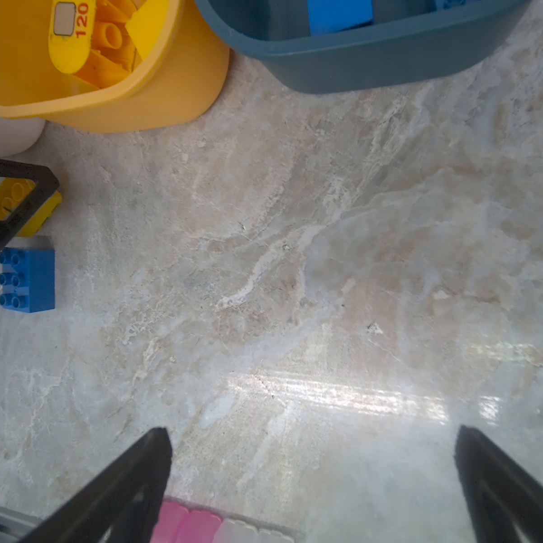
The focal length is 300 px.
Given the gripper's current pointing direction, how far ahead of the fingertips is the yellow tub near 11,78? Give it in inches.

About 7 inches.

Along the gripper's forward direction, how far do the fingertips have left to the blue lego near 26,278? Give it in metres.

About 0.16 metres.

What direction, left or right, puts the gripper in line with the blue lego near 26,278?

Left.

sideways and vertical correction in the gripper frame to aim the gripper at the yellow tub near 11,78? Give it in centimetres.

Left 20 centimetres and up 10 centimetres.

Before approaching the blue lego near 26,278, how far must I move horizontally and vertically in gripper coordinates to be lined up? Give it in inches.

Left 9 inches and down 1 inch.

